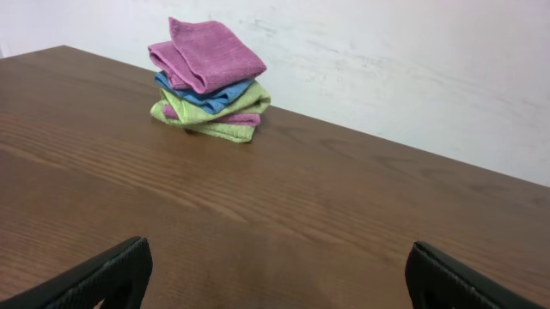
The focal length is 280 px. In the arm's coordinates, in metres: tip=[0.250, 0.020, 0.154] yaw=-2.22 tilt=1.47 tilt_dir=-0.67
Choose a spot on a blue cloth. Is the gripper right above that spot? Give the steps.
Blue cloth: at (210, 97)
Spot straight below the gripper: below the picture
Offset right in the picture ≈ -0.080 m
Offset up in the picture ≈ 0.337 m
Picture right, in the arm's axes = (cos(yaw), sin(yaw)) = (cos(-2.22), sin(-2.22)) = (-0.605, -0.797)
Picture up, in the arm's axes = (-sin(yaw), cos(yaw)) = (0.797, -0.605)
Move = offset right * picture right + offset up * picture up = -0.080 * (-0.605, -0.797) + 0.337 * (0.797, -0.605) = (0.317, -0.140) m
Target = tip + move = (0.250, 0.020) + (0.317, -0.140) = (0.567, -0.120) m
Length of the move = sqrt(0.317^2 + (-0.140)^2) = 0.347 m
Lined up (within 0.02 m)? 0.347 >= 0.02, so no
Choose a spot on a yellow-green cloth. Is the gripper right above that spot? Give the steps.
Yellow-green cloth: at (218, 129)
Spot straight below the gripper: below the picture
Offset right in the picture ≈ -0.063 m
Offset up in the picture ≈ 0.339 m
Picture right, in the arm's axes = (cos(yaw), sin(yaw)) = (cos(-2.22), sin(-2.22)) = (-0.605, -0.797)
Picture up, in the arm's axes = (-sin(yaw), cos(yaw)) = (0.797, -0.605)
Move = offset right * picture right + offset up * picture up = -0.063 * (-0.605, -0.797) + 0.339 * (0.797, -0.605) = (0.308, -0.155) m
Target = tip + move = (0.250, 0.020) + (0.308, -0.155) = (0.558, -0.135) m
Length of the move = sqrt(0.308^2 + (-0.155)^2) = 0.345 m
Lined up (within 0.02 m)? 0.345 >= 0.02, so no
